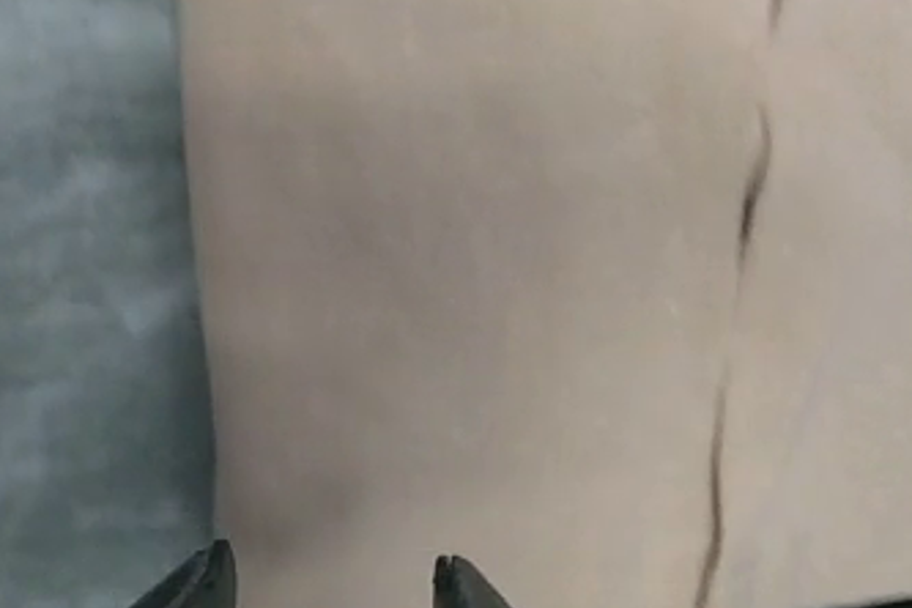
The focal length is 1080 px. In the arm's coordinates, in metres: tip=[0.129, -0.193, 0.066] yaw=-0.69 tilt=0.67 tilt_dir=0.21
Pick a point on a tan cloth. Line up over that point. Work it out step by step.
Tan cloth: at (477, 4)
Going straight down, the gripper lands at: (202, 437)
Offset right in the image: about 0.053 m
Offset up in the image: about 0.076 m
Image right, in the arm's axes = (cos(yaw), sin(yaw)) = (cos(-0.69), sin(-0.69)) = (0.771, -0.637)
Image up, in the arm's axes = (-sin(yaw), cos(yaw)) = (0.637, 0.771)
Move = offset right * image right + offset up * image up = 0.053 * (0.771, -0.637) + 0.076 * (0.637, 0.771) = (0.089, 0.025) m
Goal = tip + move = (0.129, -0.193) + (0.089, 0.025) = (0.218, -0.168) m
Distance to move = sqrt(0.089^2 + 0.025^2) = 0.092 m
Lined up to begin with (within 0.02 m)? 0.092 >= 0.02, so no
